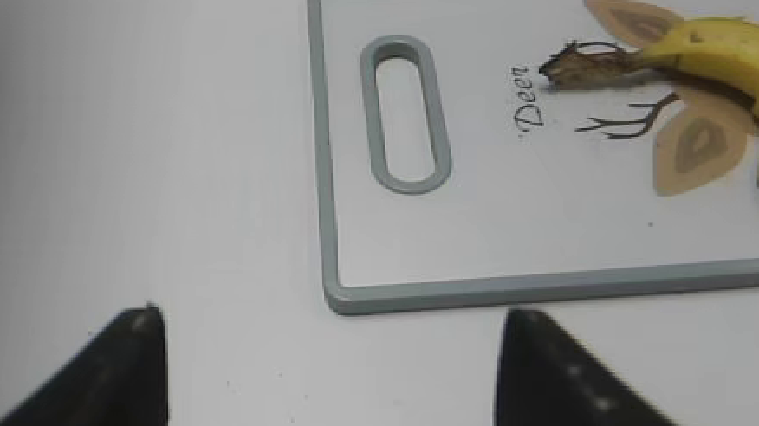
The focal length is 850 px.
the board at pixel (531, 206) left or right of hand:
right
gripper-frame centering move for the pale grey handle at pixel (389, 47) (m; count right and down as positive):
(0.038, 0.043)
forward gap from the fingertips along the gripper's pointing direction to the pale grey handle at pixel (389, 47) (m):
0.370
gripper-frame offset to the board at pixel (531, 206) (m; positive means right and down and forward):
(0.099, 0.096, 0.269)
